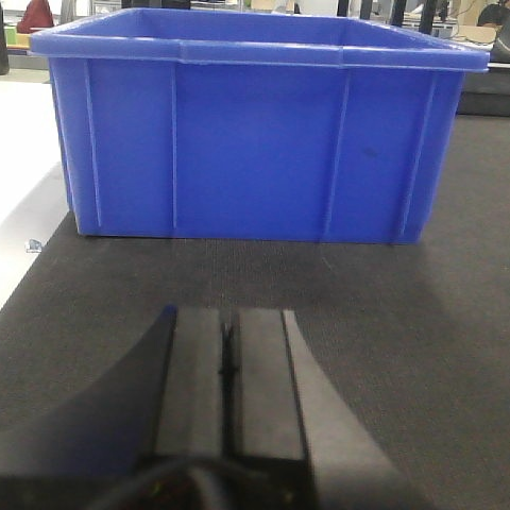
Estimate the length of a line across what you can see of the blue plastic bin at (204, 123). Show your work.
Physical span ≈ 32.2 cm
Opposite edges: (55, 120), (449, 130)
Span in the image = sqrt((449 - 55)^2 + (130 - 120)^2) = 394 px
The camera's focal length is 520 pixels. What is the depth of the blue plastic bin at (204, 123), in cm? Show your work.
Depth = focal length * physical span / span in the image = 520 * 32.2 / 394 = 42.5 cm
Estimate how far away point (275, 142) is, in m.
0.429
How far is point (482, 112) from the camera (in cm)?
99.8
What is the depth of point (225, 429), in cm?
7.9
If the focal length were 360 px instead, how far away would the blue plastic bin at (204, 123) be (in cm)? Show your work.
Depth = focal length * physical span / span in the image = 360 * 32.2 / 394 = 29.4 cm
